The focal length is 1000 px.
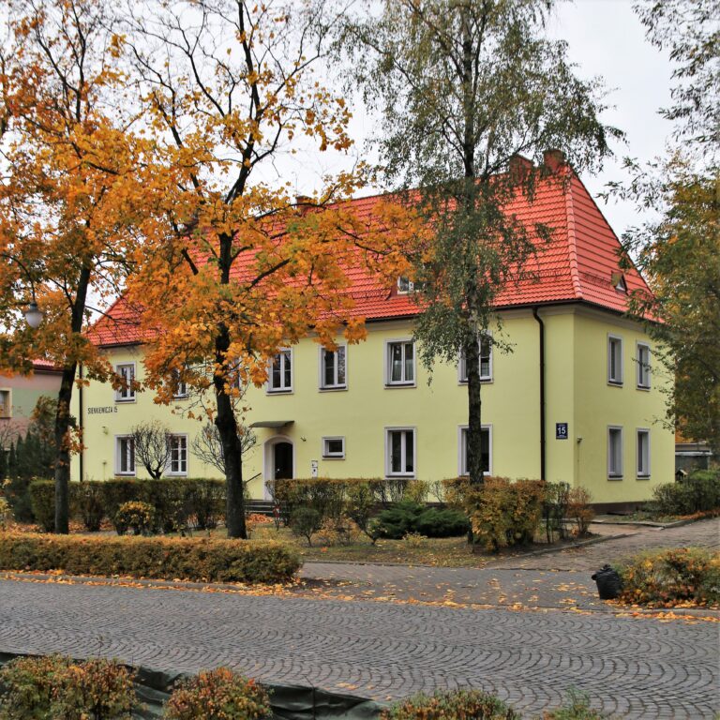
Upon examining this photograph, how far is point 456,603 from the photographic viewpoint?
530 inches

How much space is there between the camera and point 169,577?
52.9 ft

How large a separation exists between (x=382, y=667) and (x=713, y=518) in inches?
796

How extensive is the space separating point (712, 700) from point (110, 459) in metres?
34.2

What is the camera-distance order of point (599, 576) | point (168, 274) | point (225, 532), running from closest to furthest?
point (599, 576) → point (168, 274) → point (225, 532)

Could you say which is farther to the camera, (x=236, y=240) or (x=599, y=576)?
(x=236, y=240)

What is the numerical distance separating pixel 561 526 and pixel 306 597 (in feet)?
28.4

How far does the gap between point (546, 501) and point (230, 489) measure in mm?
6395

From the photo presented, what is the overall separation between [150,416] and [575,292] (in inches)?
682

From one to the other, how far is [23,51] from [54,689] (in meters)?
16.5

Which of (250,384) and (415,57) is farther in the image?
(250,384)

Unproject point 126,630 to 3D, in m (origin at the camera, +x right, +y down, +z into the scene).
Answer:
(-2.55, 2.95, 10.90)

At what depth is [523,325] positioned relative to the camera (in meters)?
29.4

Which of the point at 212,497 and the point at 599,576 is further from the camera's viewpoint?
the point at 212,497

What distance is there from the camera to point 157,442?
110 feet

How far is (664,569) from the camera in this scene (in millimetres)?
12258

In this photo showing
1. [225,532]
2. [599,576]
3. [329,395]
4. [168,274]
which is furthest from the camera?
[329,395]

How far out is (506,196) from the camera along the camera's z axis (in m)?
20.0

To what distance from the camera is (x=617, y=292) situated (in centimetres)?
3147

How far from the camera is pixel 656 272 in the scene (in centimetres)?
1720

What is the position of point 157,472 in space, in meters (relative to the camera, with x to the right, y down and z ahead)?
(-6.53, 3.65, 32.31)

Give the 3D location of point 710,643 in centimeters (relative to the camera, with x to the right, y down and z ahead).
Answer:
(325, 263, 928)

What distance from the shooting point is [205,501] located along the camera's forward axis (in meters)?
26.0
